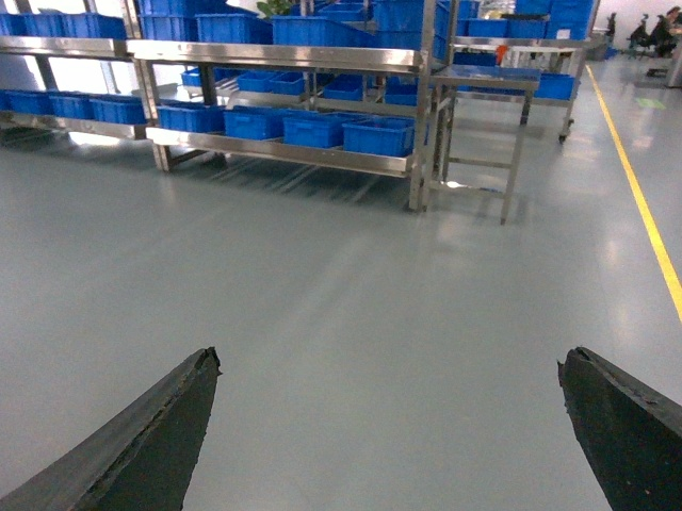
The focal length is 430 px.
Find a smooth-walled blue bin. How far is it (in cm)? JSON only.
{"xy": [379, 135], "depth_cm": 234.8}
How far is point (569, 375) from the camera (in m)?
0.096
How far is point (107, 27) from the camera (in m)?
2.722
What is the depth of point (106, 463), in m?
0.065
